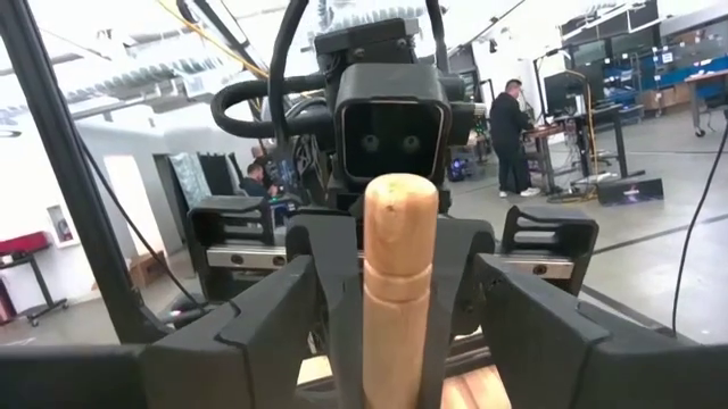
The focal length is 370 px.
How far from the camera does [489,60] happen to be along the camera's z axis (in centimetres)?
578.7

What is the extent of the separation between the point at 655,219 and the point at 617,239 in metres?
0.517

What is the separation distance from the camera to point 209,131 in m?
5.568

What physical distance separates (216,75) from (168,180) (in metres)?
1.719

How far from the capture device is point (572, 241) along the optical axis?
0.166 meters

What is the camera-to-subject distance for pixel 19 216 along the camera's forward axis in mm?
4819

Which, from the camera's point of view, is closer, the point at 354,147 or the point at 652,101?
the point at 354,147

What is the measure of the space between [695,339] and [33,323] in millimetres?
6426

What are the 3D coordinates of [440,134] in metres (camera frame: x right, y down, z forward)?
(0.035, -0.032, 0.163)

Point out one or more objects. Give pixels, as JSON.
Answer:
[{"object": "person", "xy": [504, 135]}]

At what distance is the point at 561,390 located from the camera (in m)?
0.067

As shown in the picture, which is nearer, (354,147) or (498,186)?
(354,147)

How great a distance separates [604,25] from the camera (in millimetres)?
5456

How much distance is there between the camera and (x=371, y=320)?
9.5cm

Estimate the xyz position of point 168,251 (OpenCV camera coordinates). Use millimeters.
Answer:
(-2925, 686, 5595)

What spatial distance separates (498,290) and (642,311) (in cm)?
258.7

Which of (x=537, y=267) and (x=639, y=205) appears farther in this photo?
(x=639, y=205)

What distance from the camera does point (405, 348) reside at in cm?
9.6
